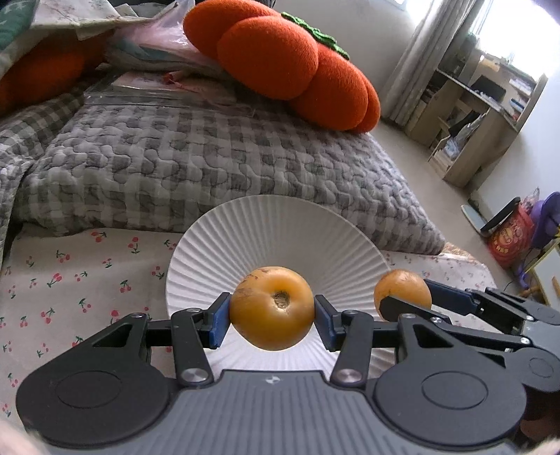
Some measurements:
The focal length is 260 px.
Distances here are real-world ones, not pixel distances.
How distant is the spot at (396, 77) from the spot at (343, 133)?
1.945 meters.
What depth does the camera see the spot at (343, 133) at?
0.381 meters.
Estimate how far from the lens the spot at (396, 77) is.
1.658 meters.
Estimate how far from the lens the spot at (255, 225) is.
0.254 meters.
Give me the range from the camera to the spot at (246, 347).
0.192 meters.
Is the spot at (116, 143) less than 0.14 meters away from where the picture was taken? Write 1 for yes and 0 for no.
0
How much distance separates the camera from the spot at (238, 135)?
0.283 meters.
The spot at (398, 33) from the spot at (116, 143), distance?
2.366 meters.
